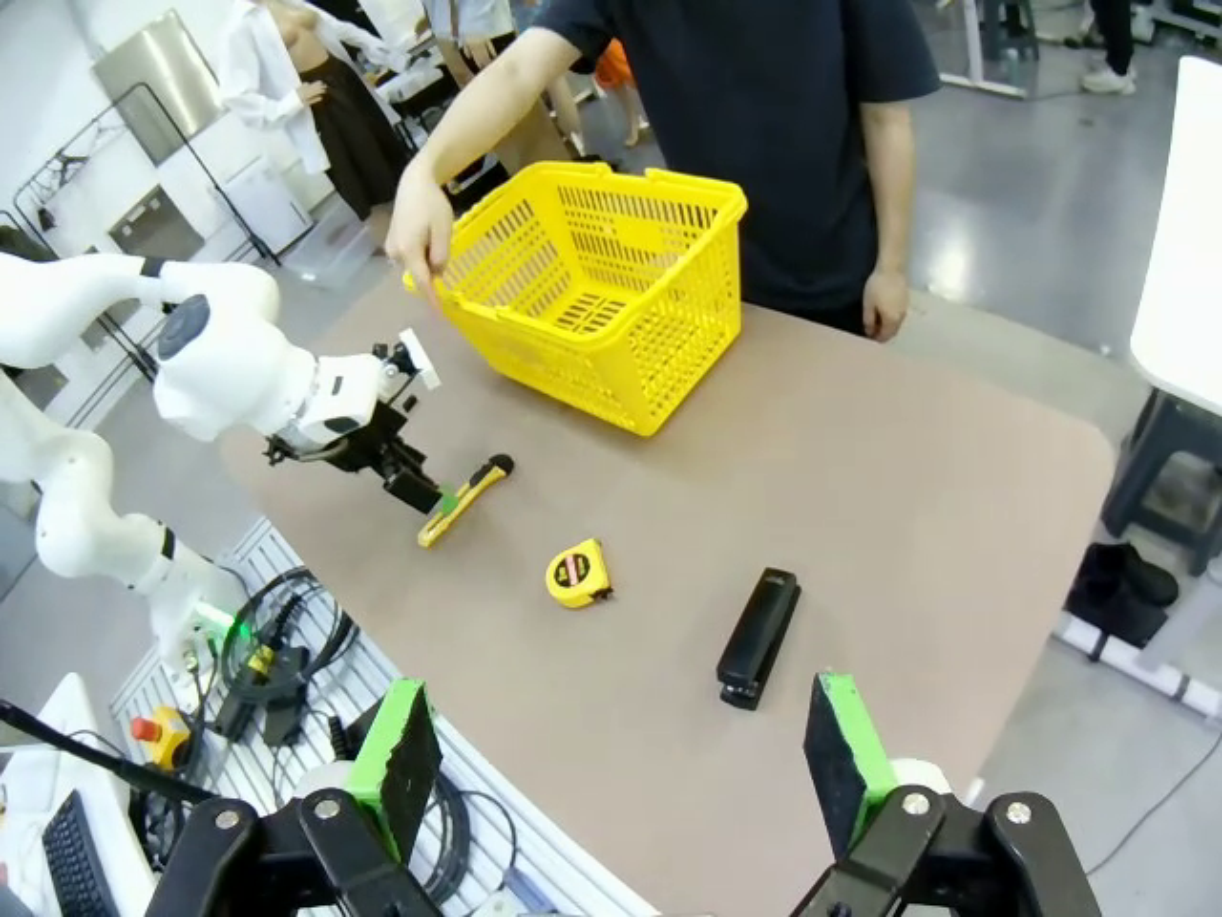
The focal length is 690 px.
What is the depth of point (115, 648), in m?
2.234
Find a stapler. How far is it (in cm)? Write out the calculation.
Position in the image: (758, 637)
Edge pixels: (730, 703), (783, 569)
Size in the image = sqrt((783 - 730)**2 + (703 - 569)**2) = 144 px
Actual size ~ 12.1 cm
Depth = focal length * actual size / size in the image = 690 * 12.1 / 144 = 58.0 cm
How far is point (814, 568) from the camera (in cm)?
60.8
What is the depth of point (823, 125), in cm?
75.0
